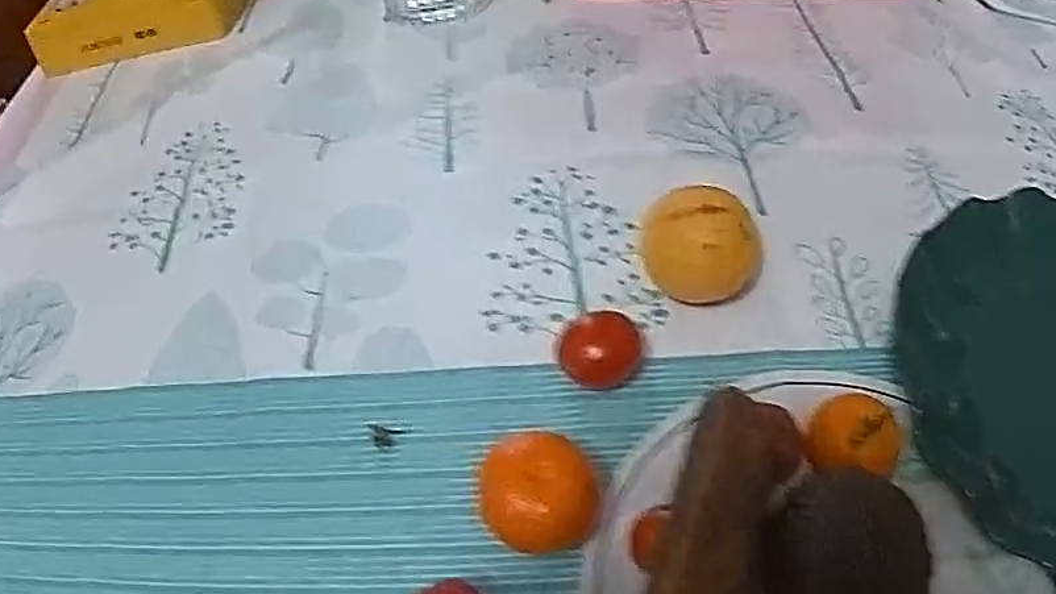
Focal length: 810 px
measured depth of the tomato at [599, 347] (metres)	0.33
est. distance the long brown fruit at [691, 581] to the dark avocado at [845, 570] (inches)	2
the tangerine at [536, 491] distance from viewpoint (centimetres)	28
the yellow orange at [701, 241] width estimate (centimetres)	6
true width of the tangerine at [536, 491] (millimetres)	46
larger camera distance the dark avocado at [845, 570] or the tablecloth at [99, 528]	tablecloth
